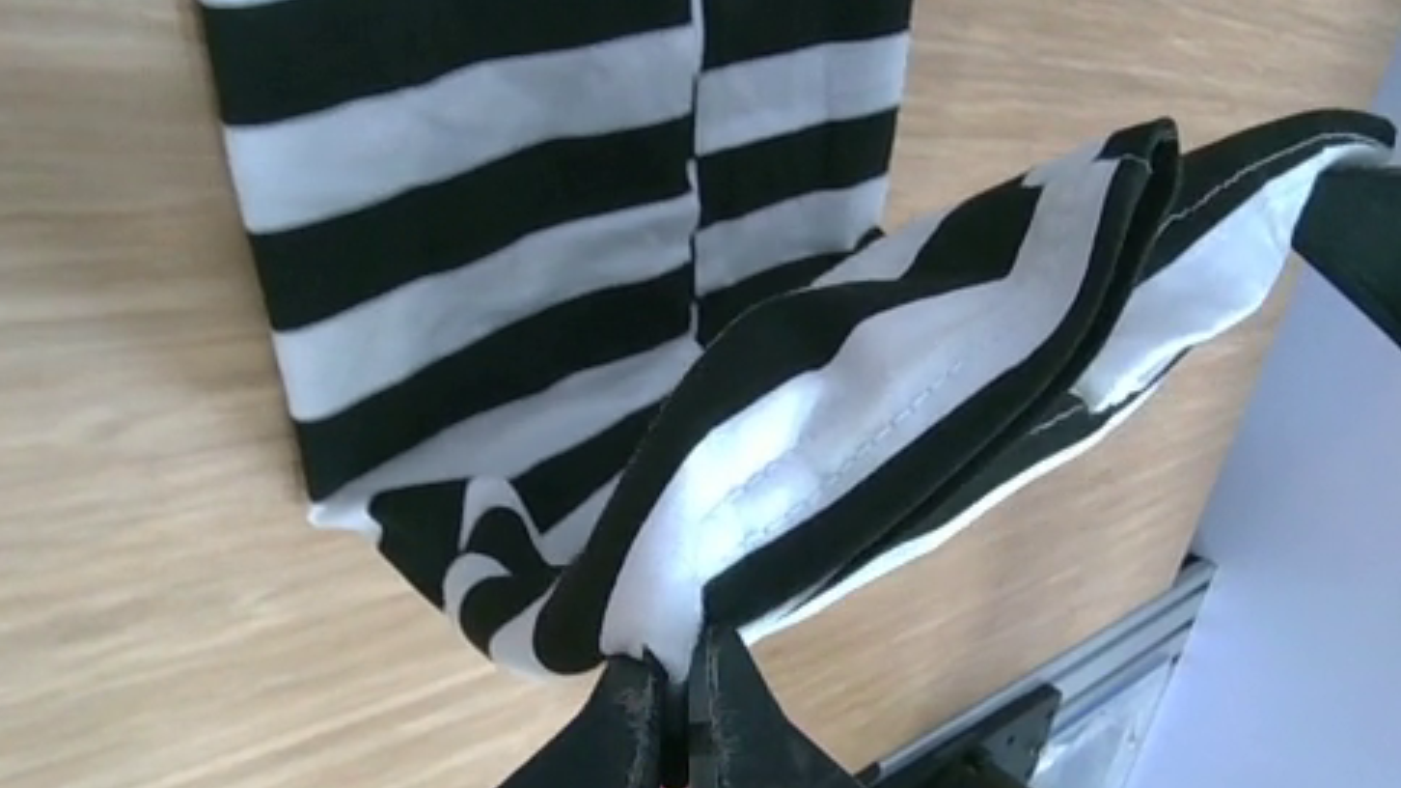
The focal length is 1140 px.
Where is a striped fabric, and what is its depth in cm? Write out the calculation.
Position in the image: (554, 47)
Edge pixels: (247, 230), (1289, 230)
Size in the image = 1289 − 247 = 1042 px
Real size ≈ 18.9 cm
Depth = focal length × real size ÷ size in the image = 1140 × 18.9 ÷ 1042 = 20.7 cm
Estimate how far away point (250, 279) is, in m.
0.21
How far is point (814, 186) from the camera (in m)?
0.31
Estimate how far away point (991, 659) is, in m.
0.55
